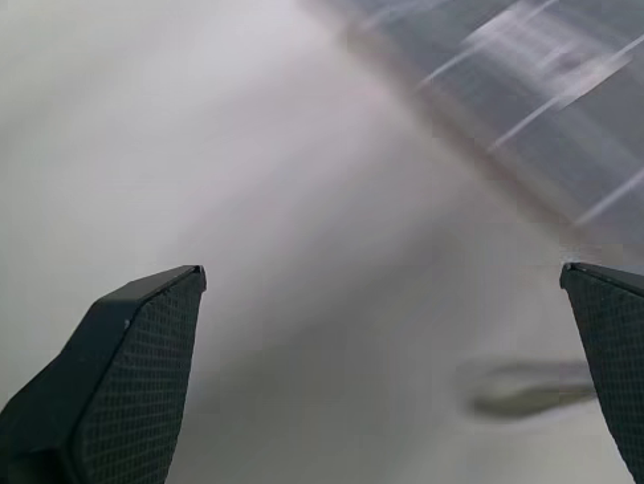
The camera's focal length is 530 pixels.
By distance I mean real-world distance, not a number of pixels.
As the crow flies, point (183, 268) to point (161, 483) is 3.7 cm.
Seen from the camera, point (161, 483) lies at a depth of 7.7 cm.
The distance between the lens and point (443, 51) is 22.1 cm.
Point (399, 121) sits 20.8 cm from the camera.
Point (573, 52) is at a depth of 20.5 cm.
